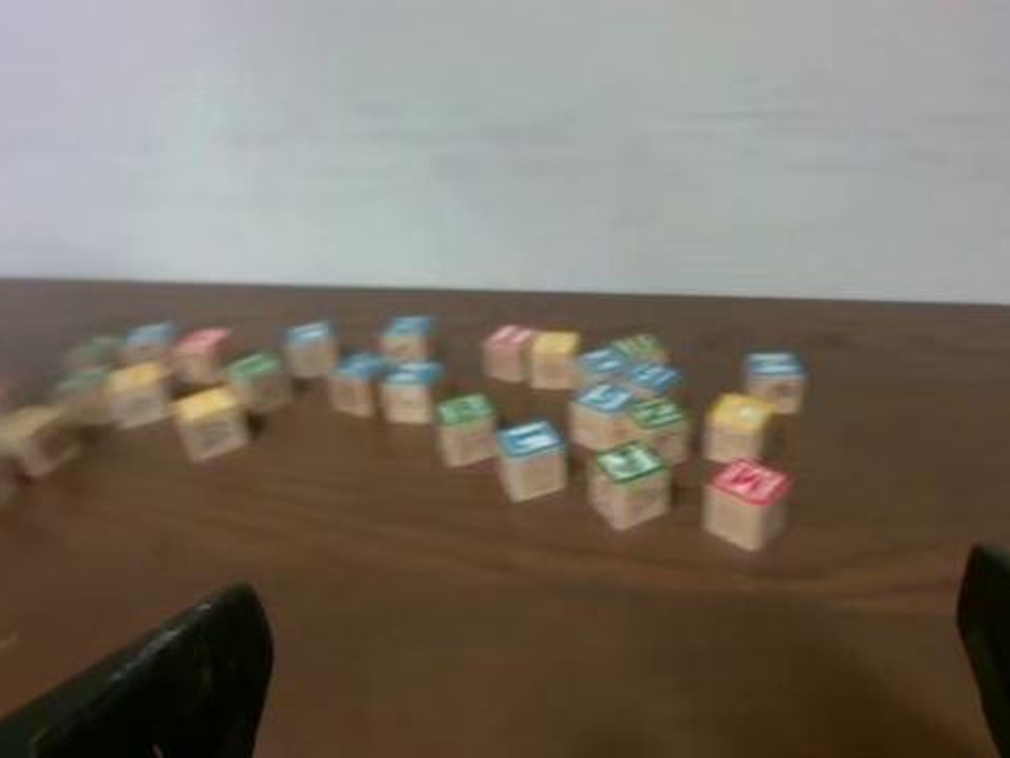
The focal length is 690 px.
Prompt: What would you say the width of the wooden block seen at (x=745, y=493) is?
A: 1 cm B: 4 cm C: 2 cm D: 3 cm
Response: B: 4 cm

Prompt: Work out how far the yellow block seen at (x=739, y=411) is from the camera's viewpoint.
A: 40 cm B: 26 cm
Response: A: 40 cm

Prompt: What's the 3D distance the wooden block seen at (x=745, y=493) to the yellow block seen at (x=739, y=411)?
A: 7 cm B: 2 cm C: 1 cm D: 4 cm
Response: A: 7 cm

